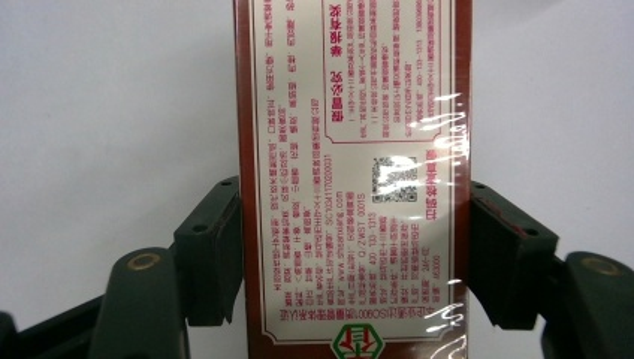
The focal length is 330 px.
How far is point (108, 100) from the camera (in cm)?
14.1
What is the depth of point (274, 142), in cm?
7.5
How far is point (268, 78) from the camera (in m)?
0.072
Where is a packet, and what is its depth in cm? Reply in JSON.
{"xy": [352, 186], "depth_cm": 7.6}
